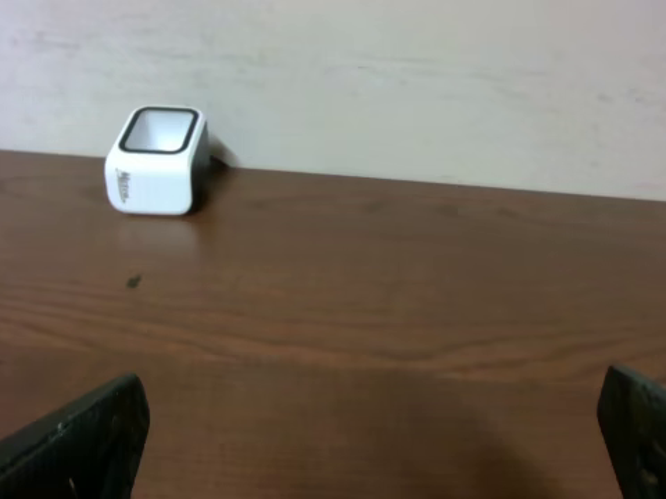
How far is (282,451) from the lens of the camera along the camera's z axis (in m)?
0.266

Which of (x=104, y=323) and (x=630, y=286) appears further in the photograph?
(x=630, y=286)

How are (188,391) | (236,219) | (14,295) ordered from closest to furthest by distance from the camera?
(188,391), (14,295), (236,219)

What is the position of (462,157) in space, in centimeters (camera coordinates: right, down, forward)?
(17.2, -12.2, 58.3)

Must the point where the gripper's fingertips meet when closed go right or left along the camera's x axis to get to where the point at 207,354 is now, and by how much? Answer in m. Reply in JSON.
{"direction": "left", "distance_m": 0.096}

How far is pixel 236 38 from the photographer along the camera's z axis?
1.767 ft

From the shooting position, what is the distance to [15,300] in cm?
37.8

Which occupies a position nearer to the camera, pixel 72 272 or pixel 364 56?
pixel 72 272

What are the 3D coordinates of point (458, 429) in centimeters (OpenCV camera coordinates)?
(7.9, 11.3, 27.9)

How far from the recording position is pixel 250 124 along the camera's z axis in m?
0.592

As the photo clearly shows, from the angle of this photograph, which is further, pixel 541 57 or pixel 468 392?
pixel 541 57

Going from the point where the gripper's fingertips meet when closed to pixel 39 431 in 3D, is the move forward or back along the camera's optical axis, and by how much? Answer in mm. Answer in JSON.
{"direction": "back", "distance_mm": 22}

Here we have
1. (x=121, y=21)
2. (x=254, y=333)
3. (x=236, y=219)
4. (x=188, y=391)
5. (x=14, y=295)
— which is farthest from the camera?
(x=121, y=21)

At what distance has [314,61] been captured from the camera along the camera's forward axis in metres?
0.543

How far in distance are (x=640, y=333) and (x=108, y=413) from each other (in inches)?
16.03

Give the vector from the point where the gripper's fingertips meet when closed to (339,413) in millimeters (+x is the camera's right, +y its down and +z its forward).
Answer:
(-2, 71, 194)

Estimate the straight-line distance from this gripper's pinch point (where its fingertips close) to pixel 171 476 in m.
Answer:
0.205

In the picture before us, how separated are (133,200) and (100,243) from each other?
0.061m

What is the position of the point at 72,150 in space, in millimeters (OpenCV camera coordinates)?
(-354, -136, 637)

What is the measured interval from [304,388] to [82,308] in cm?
19.6

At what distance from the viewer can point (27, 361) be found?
32.2 centimetres

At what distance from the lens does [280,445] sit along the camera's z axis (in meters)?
0.269

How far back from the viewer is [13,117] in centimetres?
62.0

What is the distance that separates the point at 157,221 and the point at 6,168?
0.843 feet

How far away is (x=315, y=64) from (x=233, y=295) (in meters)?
0.311

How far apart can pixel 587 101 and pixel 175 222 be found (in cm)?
50.5

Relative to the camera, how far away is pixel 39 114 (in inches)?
24.20
